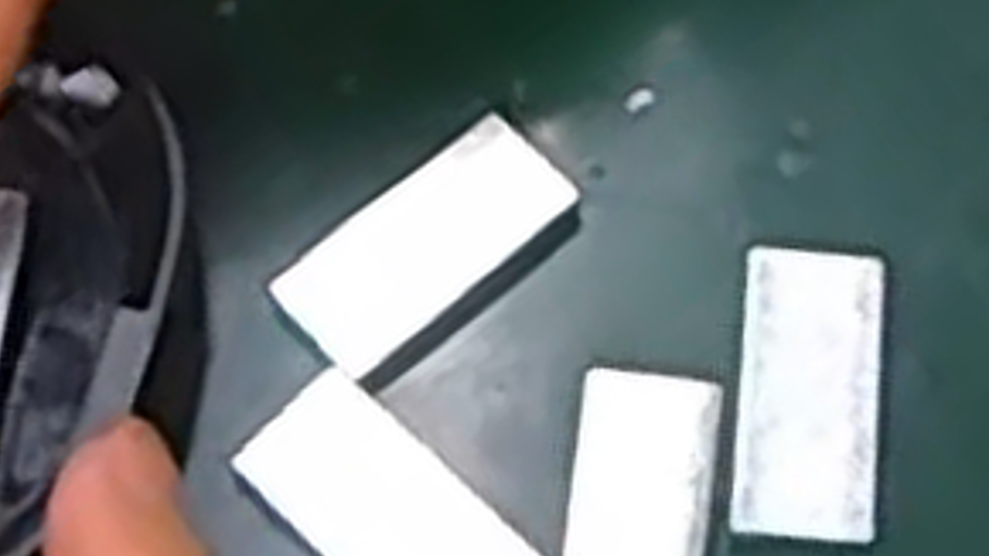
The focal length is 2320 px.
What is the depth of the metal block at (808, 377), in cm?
32.3
